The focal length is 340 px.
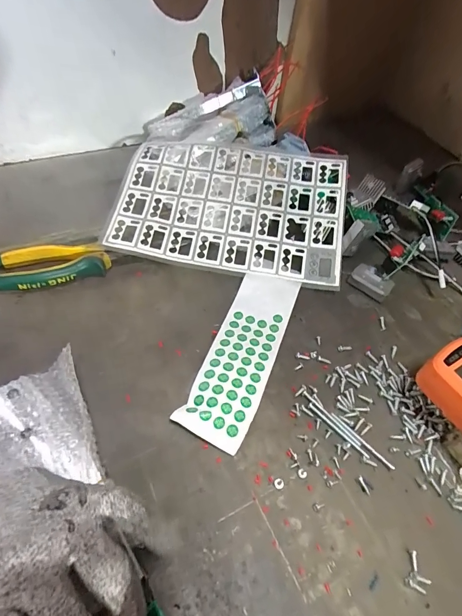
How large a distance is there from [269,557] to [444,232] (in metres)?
0.411

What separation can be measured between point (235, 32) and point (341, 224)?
0.328 metres

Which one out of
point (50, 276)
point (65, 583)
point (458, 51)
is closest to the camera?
point (65, 583)

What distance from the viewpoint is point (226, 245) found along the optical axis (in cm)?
39.5

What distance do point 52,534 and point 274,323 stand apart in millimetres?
250

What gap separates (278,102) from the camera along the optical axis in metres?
0.551

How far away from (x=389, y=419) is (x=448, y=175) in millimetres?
406

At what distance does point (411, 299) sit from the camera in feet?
1.306

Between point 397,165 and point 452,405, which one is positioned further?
point 397,165

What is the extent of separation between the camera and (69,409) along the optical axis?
26.4 centimetres

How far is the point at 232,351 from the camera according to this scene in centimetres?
32.6

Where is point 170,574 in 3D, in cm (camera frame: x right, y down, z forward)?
(-4.0, 17.6, 22.8)

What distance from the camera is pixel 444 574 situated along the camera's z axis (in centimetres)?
24.1

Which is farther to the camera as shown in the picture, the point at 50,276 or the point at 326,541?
the point at 50,276

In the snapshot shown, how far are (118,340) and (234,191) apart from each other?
22.1cm

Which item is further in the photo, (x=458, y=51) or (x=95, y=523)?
(x=458, y=51)

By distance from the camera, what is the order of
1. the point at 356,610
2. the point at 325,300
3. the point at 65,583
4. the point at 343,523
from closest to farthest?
the point at 65,583 < the point at 356,610 < the point at 343,523 < the point at 325,300

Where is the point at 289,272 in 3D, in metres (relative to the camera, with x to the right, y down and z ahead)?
(0.067, -0.040, 0.390)

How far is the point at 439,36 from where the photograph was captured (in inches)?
20.26

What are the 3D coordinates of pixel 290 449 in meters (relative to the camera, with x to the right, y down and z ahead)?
(0.048, 0.115, 0.279)

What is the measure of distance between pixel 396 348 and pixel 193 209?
27.2 cm

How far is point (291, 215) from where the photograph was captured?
40.9 cm

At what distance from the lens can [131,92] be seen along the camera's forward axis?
63.3cm
